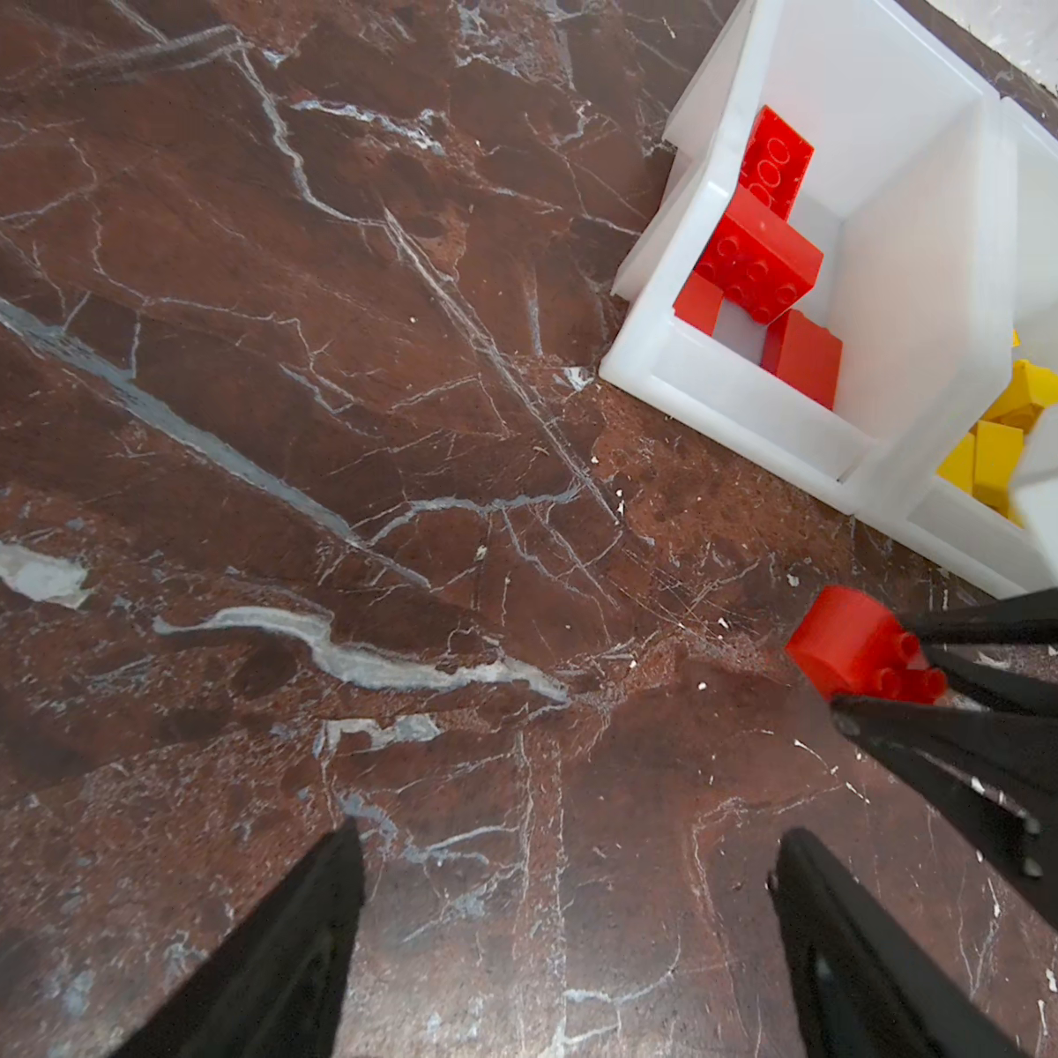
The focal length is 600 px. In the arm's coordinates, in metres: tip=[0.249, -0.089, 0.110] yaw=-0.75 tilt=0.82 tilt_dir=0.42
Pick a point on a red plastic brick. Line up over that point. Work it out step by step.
Red plastic brick: at (761, 258)
Spot straight below the gripper: (433, 791)
Offset right in the picture ≈ 0.121 m
Offset up in the picture ≈ 0.193 m
Picture right, in the arm's axes = (cos(yaw), sin(yaw)) = (cos(-0.75), sin(-0.75)) = (0.732, -0.682)
Picture up, in the arm's axes = (-sin(yaw), cos(yaw)) = (0.682, 0.732)
Move = offset right * picture right + offset up * picture up = 0.121 * (0.732, -0.682) + 0.193 * (0.682, 0.732) = (0.220, 0.059) m
New position = tip + move = (0.249, -0.089) + (0.220, 0.059) = (0.469, -0.030) m
Distance to move = sqrt(0.220^2 + 0.059^2) = 0.228 m
Lined up before moving (within 0.02 m)? 0.228 >= 0.02, so no
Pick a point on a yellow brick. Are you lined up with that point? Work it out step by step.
Yellow brick: at (996, 438)
Spot straight below the gripper: (433, 791)
Offset right in the picture ≈ 0.238 m
Offset up in the picture ≈ 0.130 m
Picture right, in the arm's axes = (cos(yaw), sin(yaw)) = (cos(-0.75), sin(-0.75)) = (0.732, -0.682)
Picture up, in the arm's axes = (-sin(yaw), cos(yaw)) = (0.682, 0.732)
Move = offset right * picture right + offset up * picture up = 0.238 * (0.732, -0.682) + 0.130 * (0.682, 0.732) = (0.263, -0.067) m
New position = tip + move = (0.249, -0.089) + (0.263, -0.067) = (0.512, -0.156) m
Distance to move = sqrt(0.263^2 + (-0.067)^2) = 0.271 m
Lined up (within 0.02 m)? 0.271 >= 0.02, so no
